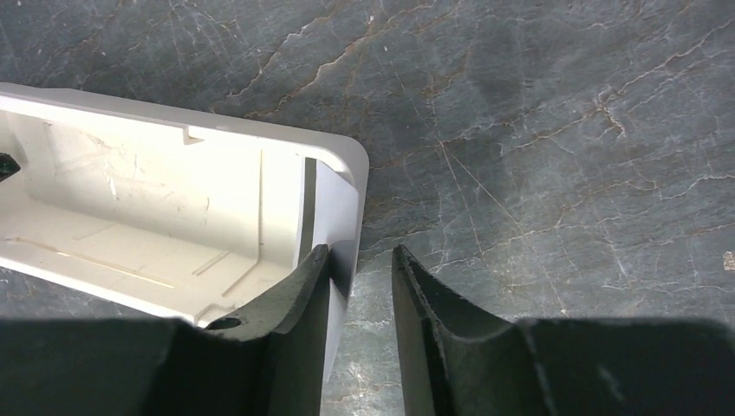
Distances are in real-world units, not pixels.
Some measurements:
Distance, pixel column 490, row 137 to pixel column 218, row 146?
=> 0.146 m
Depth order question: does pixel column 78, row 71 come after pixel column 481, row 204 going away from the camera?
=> Yes
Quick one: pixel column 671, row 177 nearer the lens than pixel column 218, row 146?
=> Yes
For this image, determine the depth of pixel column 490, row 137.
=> 0.175 m
